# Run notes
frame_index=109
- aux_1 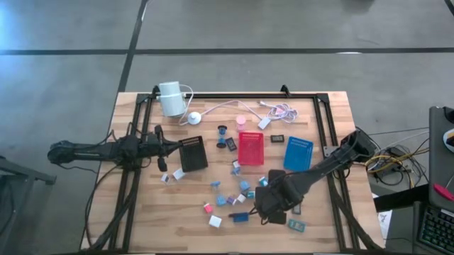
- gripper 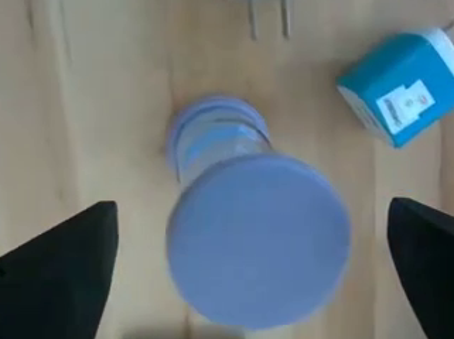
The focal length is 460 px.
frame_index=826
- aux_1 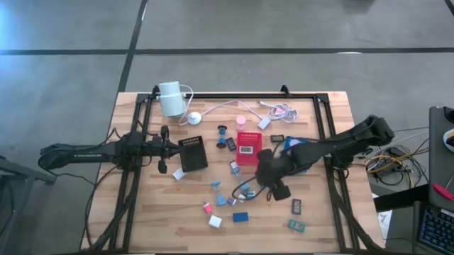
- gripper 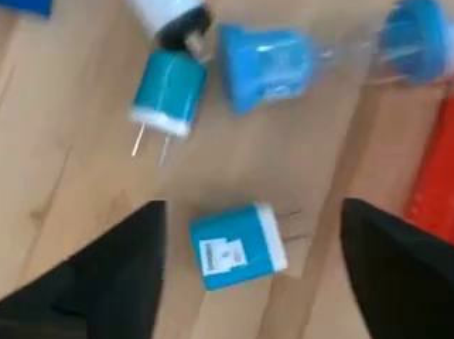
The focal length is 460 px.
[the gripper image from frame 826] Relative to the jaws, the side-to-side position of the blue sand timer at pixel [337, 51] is 2 inches to the right.
